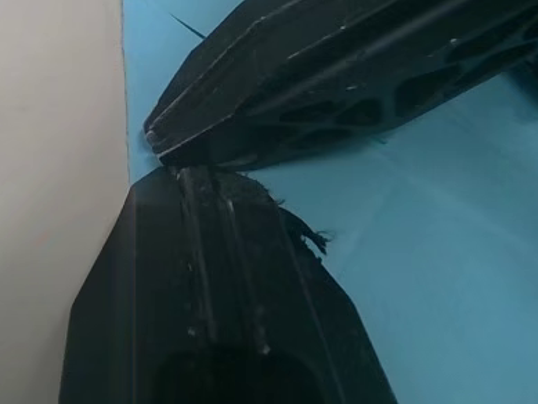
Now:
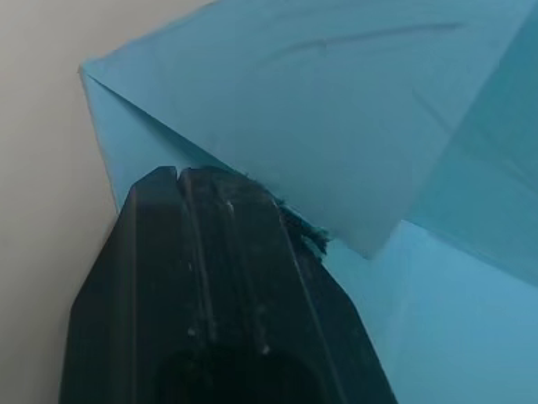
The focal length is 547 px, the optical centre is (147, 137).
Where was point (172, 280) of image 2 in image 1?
on the gripper
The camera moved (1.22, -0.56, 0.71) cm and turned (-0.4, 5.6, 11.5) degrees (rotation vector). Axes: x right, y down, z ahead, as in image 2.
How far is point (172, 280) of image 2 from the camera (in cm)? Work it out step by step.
Same point in image 1: it moves with the camera, so can't triangulate
Estimated depth: about 6.1 cm
